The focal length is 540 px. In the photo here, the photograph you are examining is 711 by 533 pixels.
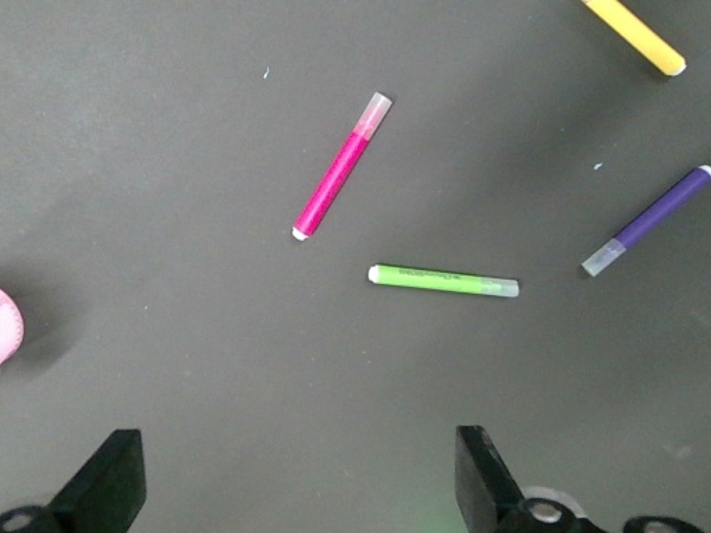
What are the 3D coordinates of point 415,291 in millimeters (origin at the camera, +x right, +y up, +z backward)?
(53, -22, -483)

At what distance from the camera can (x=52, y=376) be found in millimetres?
471

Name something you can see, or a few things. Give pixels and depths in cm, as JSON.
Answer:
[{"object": "pink marker", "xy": [340, 167], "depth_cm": 43.4}]

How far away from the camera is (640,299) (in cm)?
51.1

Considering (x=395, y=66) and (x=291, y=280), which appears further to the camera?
(x=291, y=280)

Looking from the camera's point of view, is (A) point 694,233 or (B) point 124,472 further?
(A) point 694,233

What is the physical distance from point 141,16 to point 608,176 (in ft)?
1.314

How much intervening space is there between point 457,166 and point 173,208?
0.238 metres

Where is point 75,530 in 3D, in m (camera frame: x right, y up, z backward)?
(-0.060, -0.057, -0.113)

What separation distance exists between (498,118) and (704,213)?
0.700 ft

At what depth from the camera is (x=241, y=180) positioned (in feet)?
1.432

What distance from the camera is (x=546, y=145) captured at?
0.456 metres

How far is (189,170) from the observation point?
16.90 inches

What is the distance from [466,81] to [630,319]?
27.4cm

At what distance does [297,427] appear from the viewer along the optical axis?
20.25 inches

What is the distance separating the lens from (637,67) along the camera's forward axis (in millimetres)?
443

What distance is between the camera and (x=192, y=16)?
1.292 feet

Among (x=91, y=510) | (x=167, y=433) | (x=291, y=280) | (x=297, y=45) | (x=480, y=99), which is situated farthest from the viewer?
(x=167, y=433)
